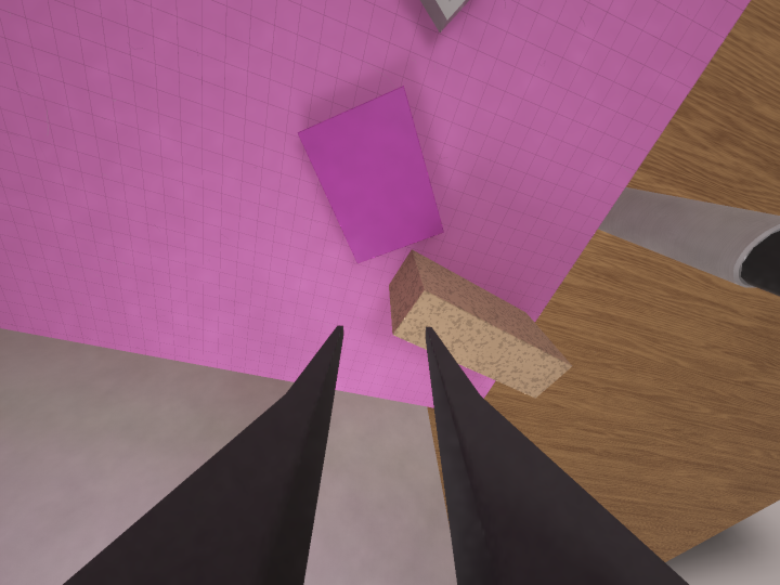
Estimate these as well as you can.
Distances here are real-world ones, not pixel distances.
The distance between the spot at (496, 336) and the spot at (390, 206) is 172 mm.
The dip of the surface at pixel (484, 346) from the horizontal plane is 0 degrees.
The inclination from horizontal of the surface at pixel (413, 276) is 90 degrees.
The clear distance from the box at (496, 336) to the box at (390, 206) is 13 mm.
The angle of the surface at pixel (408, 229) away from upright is 90 degrees.
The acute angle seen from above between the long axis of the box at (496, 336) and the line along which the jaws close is 29 degrees.
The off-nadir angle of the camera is 29 degrees.
